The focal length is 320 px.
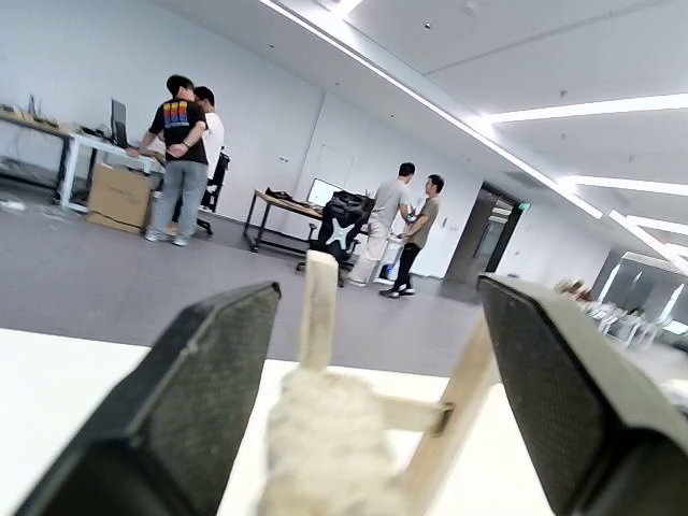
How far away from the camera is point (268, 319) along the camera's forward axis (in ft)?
0.305

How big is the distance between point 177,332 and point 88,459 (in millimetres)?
24

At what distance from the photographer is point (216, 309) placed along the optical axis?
6.9 centimetres

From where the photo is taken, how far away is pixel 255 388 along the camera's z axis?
0.275ft

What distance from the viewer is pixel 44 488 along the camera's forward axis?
0.042 metres

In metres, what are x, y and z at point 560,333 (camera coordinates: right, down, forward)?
(0.039, 0.011, 0.062)

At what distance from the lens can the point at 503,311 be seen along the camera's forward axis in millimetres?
80

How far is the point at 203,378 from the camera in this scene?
0.063m

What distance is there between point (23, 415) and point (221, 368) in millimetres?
379

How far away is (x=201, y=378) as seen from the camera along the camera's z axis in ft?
0.204

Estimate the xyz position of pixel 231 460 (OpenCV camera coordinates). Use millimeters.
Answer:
(-28, 42, 73)

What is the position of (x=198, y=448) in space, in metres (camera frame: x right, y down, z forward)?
(-0.030, 0.033, 0.062)

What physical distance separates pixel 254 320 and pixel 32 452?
34.2cm

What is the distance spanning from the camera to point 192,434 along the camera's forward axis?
0.060 meters

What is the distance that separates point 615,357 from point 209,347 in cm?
7.5

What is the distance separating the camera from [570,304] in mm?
69

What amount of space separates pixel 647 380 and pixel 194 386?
0.079 m
